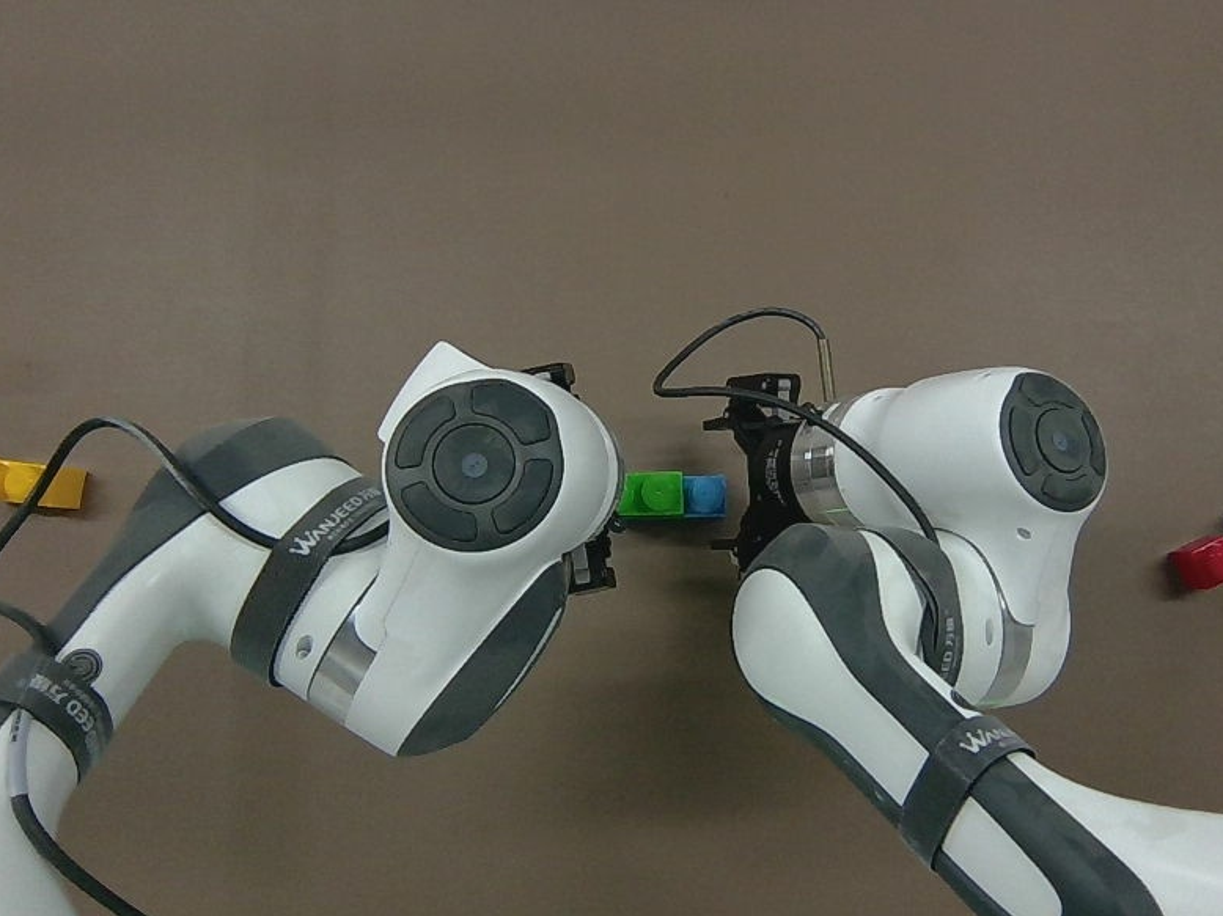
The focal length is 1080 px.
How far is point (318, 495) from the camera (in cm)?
46.1
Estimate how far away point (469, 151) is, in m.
0.885
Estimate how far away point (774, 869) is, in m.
0.817
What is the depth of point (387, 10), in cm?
89.3
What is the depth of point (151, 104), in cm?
88.6
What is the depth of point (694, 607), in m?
0.844
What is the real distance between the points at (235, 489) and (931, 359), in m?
0.564
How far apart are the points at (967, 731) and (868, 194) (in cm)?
54.7
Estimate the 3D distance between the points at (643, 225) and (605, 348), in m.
0.105
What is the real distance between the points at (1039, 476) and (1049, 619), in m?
0.081
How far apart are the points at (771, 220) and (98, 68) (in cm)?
57.1
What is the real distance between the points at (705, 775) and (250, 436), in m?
0.486
